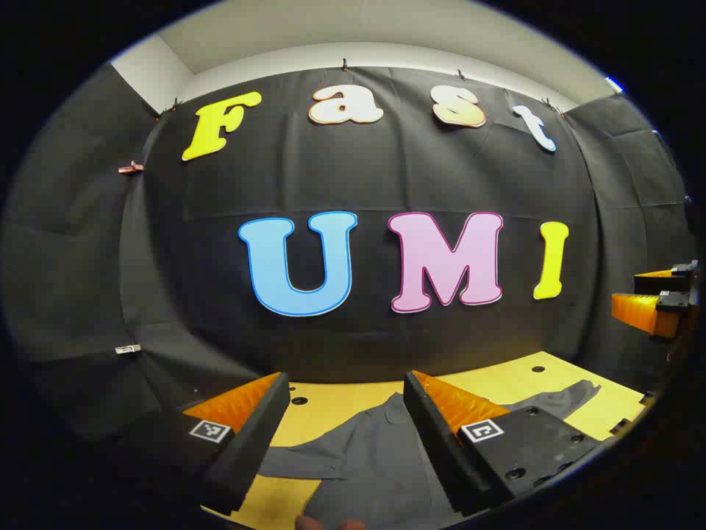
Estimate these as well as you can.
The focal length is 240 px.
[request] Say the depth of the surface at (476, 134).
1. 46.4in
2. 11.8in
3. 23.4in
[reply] 3.
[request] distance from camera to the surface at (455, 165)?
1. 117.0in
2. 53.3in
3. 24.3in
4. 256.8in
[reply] 3.
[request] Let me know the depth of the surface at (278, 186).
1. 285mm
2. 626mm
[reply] 2.
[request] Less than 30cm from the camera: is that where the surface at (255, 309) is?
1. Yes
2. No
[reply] 2.
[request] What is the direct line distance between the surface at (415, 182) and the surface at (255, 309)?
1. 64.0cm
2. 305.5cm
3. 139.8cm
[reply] 1.
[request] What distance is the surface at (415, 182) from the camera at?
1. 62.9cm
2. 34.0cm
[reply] 1.
